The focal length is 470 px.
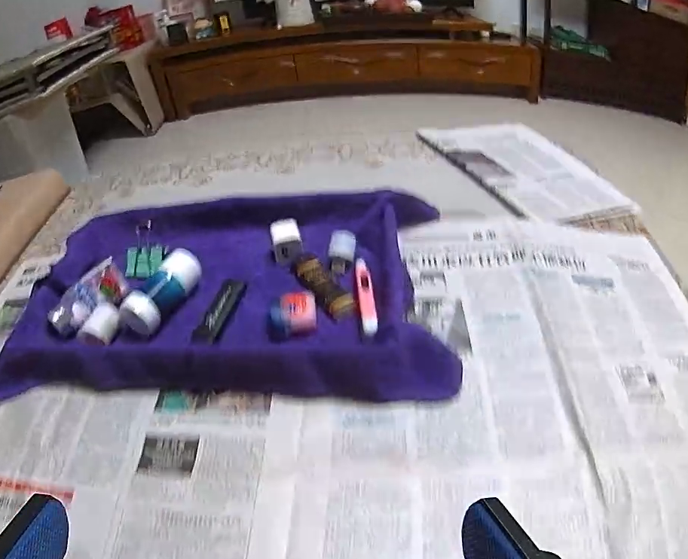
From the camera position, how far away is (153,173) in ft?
2.07

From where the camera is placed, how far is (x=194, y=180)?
591 millimetres

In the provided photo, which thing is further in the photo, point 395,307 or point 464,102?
point 464,102

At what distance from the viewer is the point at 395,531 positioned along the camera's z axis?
23.5cm

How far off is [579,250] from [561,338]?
0.14 metres

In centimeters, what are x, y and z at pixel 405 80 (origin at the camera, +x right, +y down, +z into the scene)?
(31.3, -93.2, 202.9)

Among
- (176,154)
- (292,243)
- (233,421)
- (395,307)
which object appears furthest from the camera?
(176,154)

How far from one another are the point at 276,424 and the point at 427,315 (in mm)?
150

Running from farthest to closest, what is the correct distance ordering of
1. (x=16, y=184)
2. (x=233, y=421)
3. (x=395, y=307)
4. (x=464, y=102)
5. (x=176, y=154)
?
(x=464, y=102) → (x=176, y=154) → (x=16, y=184) → (x=395, y=307) → (x=233, y=421)

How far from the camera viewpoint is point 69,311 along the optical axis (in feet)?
1.17

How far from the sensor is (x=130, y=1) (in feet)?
6.57

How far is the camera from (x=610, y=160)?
159.5 cm

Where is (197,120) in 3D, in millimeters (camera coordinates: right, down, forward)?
(-662, -784, 2057)

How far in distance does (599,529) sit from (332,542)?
16.7 centimetres

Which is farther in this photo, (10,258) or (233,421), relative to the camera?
(10,258)

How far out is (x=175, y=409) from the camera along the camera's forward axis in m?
0.30

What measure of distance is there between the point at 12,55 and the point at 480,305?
2.98 metres

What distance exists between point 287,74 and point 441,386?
1996 mm

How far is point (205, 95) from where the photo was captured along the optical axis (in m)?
2.03

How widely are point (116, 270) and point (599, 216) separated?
1.691 ft

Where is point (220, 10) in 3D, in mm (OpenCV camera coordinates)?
(-516, -1327, 1918)

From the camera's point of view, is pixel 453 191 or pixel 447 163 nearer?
pixel 453 191

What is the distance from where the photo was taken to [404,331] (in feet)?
0.99
